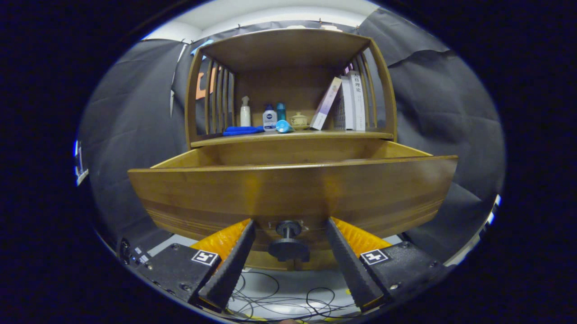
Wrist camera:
- closest to lens, the spot at pixel (293, 109) or the spot at pixel (269, 196): The spot at pixel (269, 196).
- nearer of the spot at pixel (388, 132) and the spot at pixel (275, 247): The spot at pixel (275, 247).
- distance camera to the spot at pixel (283, 171): 0.124 meters.
